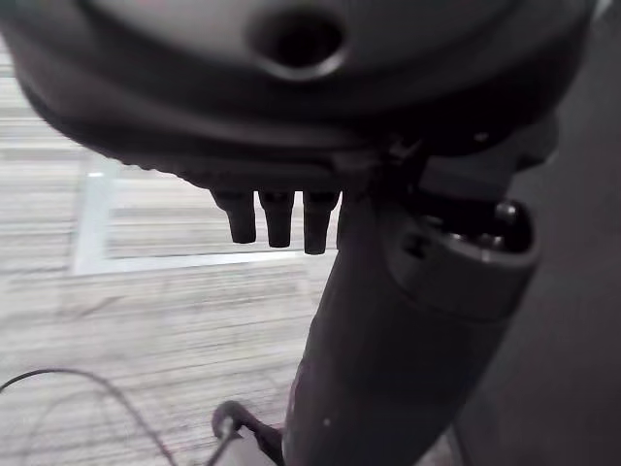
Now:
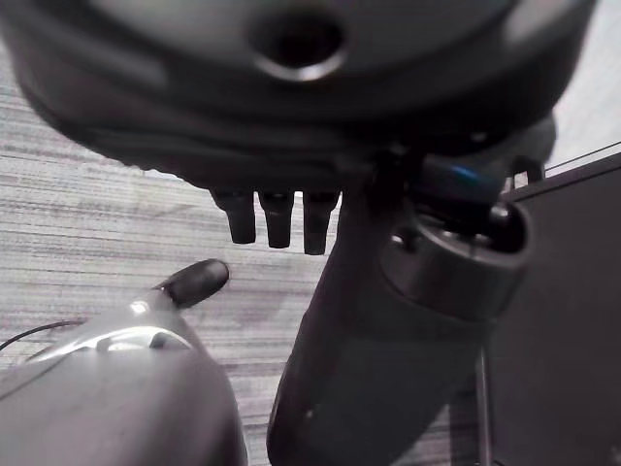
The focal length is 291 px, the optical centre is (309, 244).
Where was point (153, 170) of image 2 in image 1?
moved
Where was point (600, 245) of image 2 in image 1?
out of view
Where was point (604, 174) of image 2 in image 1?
out of view
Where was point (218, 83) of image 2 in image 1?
on the gripper
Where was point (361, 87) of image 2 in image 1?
on the gripper
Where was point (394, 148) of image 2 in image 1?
on the gripper
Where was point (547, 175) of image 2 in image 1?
out of view
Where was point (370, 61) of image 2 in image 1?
on the gripper
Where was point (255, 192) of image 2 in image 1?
on the gripper
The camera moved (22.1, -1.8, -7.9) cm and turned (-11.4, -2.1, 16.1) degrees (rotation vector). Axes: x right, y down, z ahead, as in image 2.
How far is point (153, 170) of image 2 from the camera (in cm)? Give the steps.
Match in image 1: it moved, so can't triangulate
Depth: about 5.2 cm
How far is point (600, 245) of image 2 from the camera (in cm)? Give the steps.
Match in image 1: out of view, so can't triangulate
Depth: about 50.9 cm
